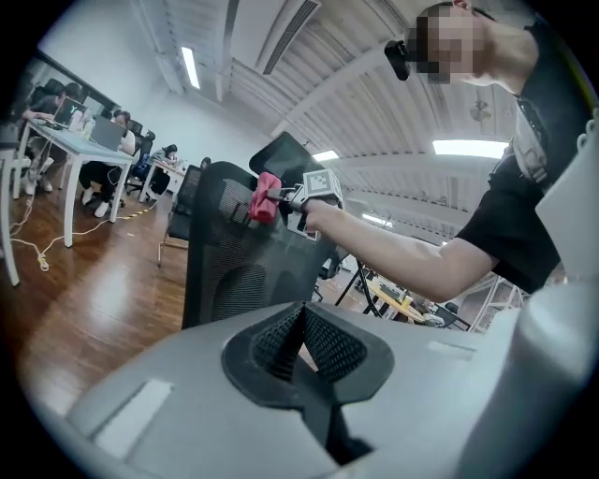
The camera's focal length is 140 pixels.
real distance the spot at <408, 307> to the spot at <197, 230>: 1.81 m
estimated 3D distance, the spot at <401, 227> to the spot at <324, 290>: 3.59 m
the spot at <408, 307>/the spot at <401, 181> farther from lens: the spot at <401, 181>
